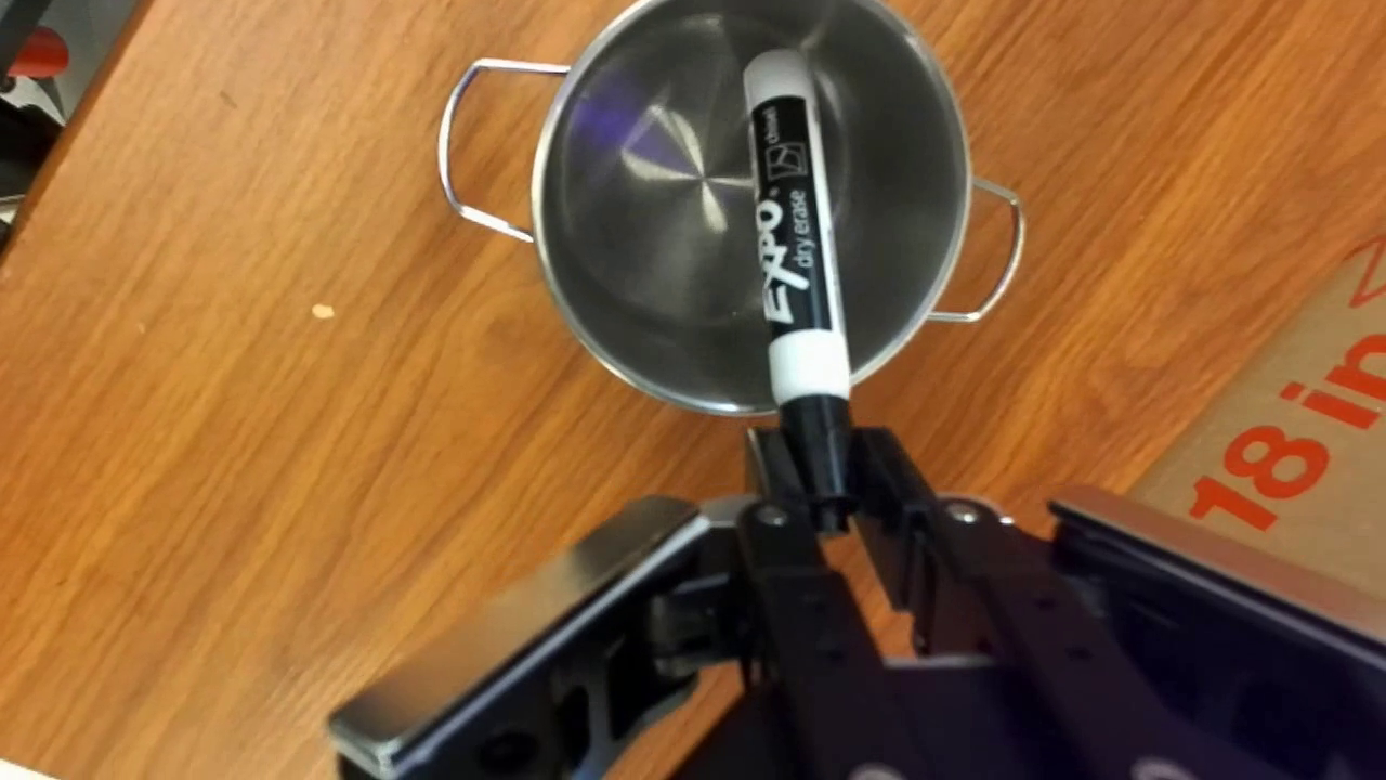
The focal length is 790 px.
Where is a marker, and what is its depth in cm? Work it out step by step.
Location: (810, 369)
Edges: (763, 296), (838, 287)
Span in pixels = √((838 - 763)² + (296 - 287)²) = 76 px
Real span ≈ 1.6 cm
Depth = focal length · real span / span in pixels = 790 · 1.6 / 76 = 16.6 cm
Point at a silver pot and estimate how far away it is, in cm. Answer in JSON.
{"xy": [642, 236], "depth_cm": 23.6}
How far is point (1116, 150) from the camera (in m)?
0.26
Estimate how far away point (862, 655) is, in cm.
8.9
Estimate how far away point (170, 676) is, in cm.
26.3
